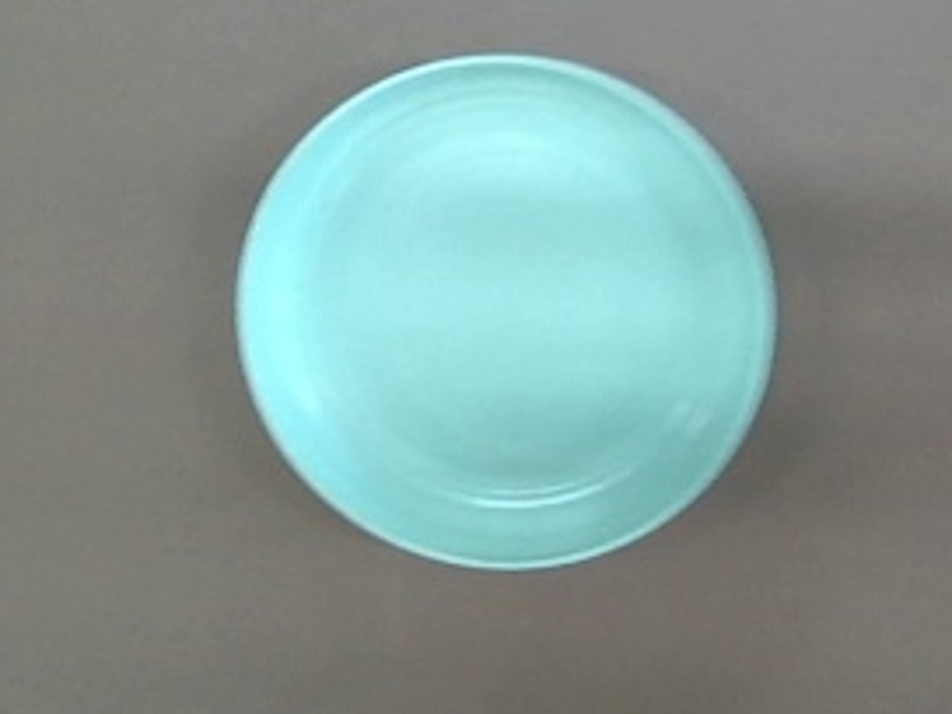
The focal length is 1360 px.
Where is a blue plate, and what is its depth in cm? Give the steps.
Position in the image: (509, 299)
Edge pixels: (239, 313), (775, 313)
Size in the image = 775 - 239 = 536 px
Actual size ≈ 20.0 cm
Depth = focal length * actual size / size in the image = 1360 * 20.0 / 536 = 50.7 cm
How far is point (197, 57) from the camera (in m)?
0.511
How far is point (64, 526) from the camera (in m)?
0.553
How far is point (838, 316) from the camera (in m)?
0.532
